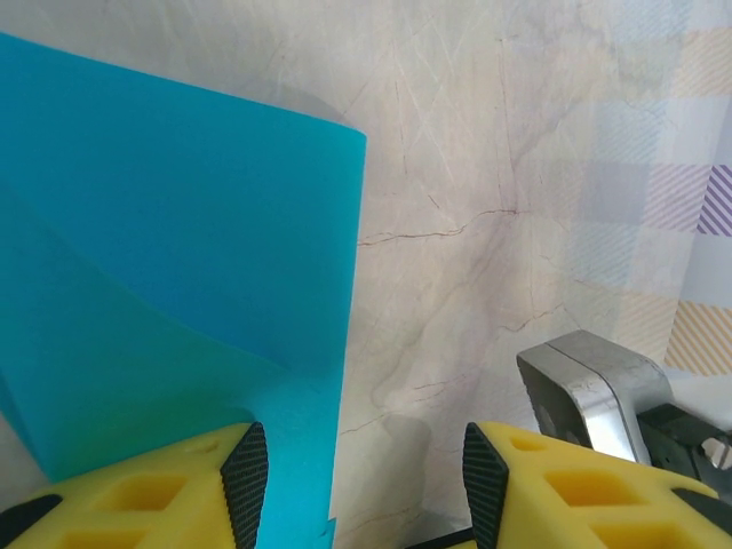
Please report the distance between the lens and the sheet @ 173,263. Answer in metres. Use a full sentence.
In camera coordinates, the sheet @ 173,263 has a depth of 0.075 metres.
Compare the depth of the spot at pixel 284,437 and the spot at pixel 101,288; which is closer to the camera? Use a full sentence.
For the spot at pixel 284,437 versus the spot at pixel 101,288, closer to the camera is the spot at pixel 101,288.
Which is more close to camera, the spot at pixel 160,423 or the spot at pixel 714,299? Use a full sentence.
Looking at the spot at pixel 160,423 and the spot at pixel 714,299, what sits nearer the lens is the spot at pixel 160,423.
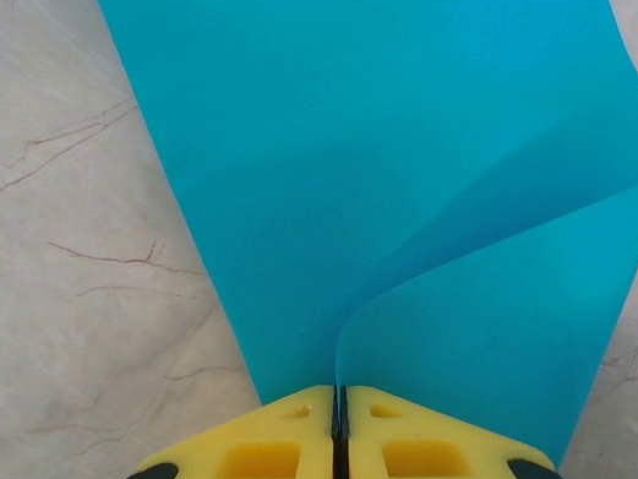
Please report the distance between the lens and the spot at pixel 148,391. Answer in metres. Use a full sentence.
In camera coordinates, the spot at pixel 148,391 has a depth of 0.088 metres.
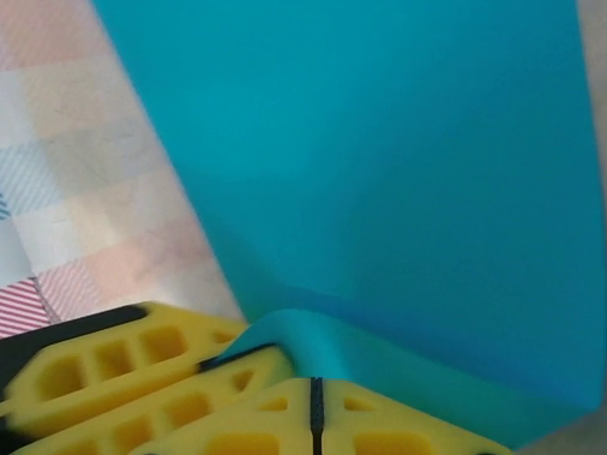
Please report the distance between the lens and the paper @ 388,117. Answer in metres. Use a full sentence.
In camera coordinates, the paper @ 388,117 has a depth of 0.076 metres.
